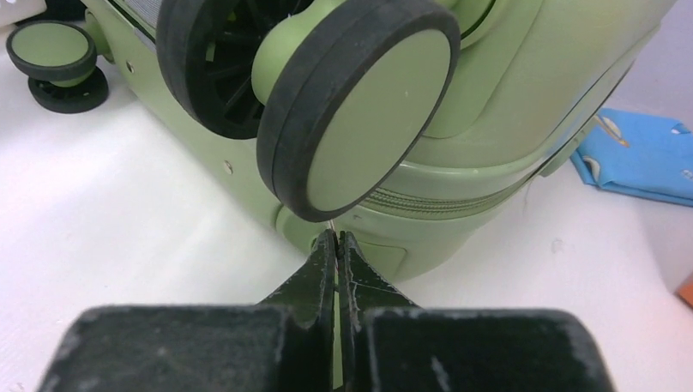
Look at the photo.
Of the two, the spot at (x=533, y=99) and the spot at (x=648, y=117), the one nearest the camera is the spot at (x=533, y=99).
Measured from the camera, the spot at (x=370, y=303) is 3.0 inches away.
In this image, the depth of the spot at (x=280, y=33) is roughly 3.3 inches.
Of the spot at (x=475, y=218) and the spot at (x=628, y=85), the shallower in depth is the spot at (x=475, y=218).
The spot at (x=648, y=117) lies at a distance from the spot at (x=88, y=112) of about 24.4 inches.
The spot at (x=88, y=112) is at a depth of 12.0 inches.
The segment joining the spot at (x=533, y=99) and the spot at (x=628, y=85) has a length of 20.4 inches.
